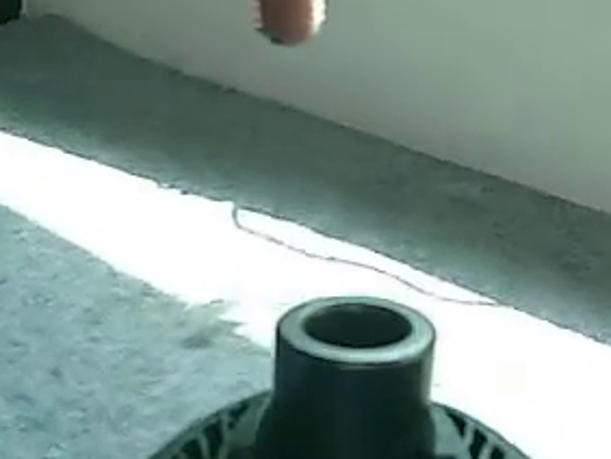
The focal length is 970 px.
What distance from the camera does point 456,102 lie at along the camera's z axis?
1.811 ft

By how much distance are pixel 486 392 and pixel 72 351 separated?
0.160m

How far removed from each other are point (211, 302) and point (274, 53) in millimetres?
257

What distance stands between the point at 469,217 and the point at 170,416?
8.24 inches

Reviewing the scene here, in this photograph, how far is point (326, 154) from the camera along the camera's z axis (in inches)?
22.26

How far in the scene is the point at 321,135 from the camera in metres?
0.593

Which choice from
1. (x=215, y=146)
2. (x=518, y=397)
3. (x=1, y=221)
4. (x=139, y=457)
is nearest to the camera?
(x=139, y=457)

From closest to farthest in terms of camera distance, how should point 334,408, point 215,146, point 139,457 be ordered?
point 334,408 < point 139,457 < point 215,146

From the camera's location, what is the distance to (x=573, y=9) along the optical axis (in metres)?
0.487

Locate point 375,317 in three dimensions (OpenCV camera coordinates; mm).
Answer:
(9, 11, 120)

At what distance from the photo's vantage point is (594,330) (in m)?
0.406

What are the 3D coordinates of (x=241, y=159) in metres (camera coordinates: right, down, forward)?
(-0.036, -0.040, 0.556)

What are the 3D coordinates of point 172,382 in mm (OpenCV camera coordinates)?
(-49, 57, 371)

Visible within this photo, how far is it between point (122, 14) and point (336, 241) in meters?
0.326

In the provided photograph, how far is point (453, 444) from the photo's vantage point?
0.375 feet

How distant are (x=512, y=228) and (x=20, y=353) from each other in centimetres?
24.1

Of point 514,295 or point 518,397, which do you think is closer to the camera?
point 518,397

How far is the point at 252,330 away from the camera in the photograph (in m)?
0.402

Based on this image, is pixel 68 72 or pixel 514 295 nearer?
pixel 514 295

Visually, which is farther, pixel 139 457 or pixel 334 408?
pixel 139 457

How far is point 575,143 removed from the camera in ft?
1.677

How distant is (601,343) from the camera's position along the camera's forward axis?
397 millimetres

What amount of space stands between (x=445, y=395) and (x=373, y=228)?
0.137 metres
